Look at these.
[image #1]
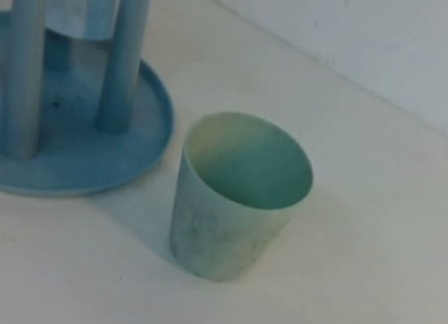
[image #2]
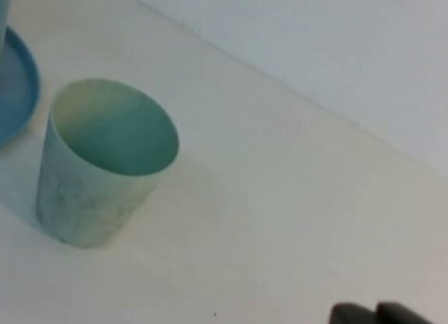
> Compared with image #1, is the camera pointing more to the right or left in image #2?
right
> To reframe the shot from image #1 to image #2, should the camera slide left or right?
right
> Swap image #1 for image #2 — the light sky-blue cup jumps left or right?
left
